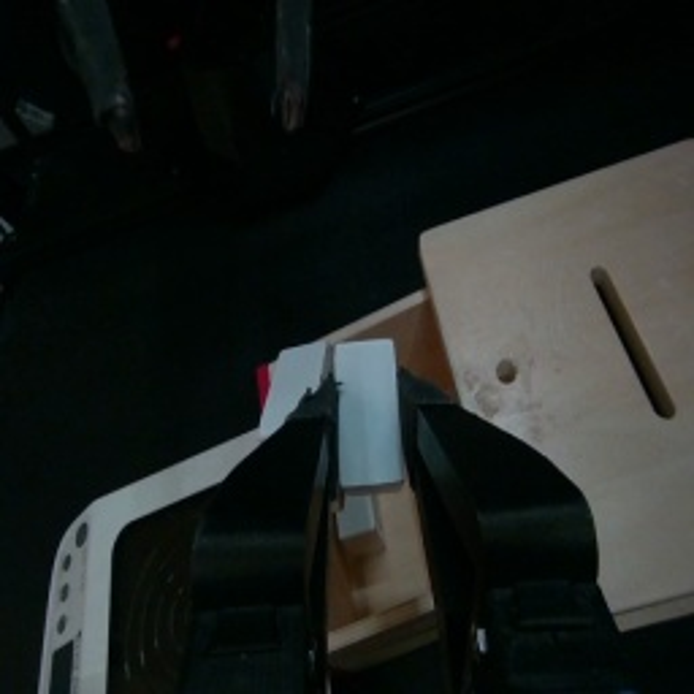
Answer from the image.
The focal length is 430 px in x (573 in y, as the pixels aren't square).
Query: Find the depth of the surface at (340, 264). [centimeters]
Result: approx. 36 cm
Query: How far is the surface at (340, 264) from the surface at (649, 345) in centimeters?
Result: approx. 23 cm
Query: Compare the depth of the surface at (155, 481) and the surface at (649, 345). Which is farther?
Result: the surface at (155, 481)
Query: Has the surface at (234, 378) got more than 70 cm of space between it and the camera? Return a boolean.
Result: false
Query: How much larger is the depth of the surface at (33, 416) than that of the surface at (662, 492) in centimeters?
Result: approx. 22 cm
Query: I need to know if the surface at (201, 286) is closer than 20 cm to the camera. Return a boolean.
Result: false
